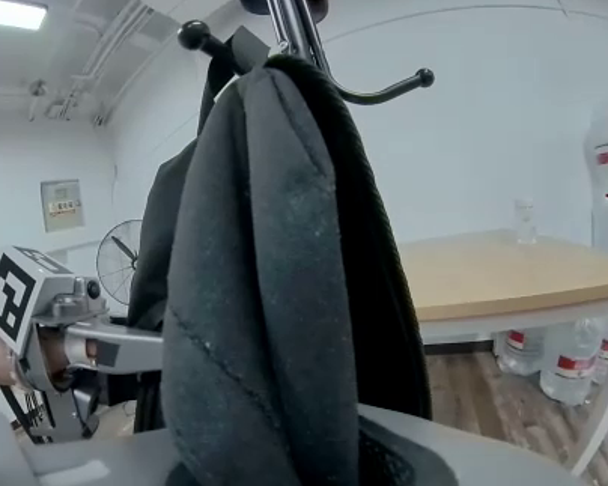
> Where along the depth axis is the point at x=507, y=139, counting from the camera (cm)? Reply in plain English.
The point at x=507, y=139 is at a depth of 93.1cm.
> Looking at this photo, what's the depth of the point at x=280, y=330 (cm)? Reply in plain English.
From the viewpoint of this photo, the point at x=280, y=330 is 6.1cm away.
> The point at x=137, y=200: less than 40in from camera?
no
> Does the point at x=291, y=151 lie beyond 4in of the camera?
no
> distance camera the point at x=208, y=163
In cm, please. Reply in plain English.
Measured from the camera, the point at x=208, y=163 is 7.6cm away.
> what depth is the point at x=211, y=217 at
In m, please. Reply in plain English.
From the lens, the point at x=211, y=217 is about 0.070m away.
